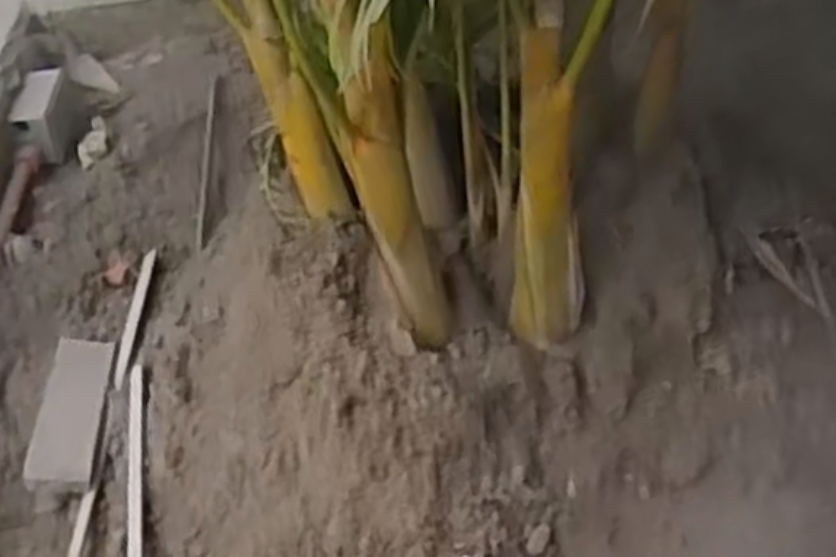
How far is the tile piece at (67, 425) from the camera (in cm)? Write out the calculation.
Endpoints: (85, 339), (52, 487)
Physical size ~ 14.8 cm
Size in pixels = sqrt((85 - 52)**2 + (487 - 339)**2) = 152 px
Focal length ~ 1150 px
Distance = focal length * physical size / size in pixels = 1150 * 14.8 / 152 = 112.0 cm
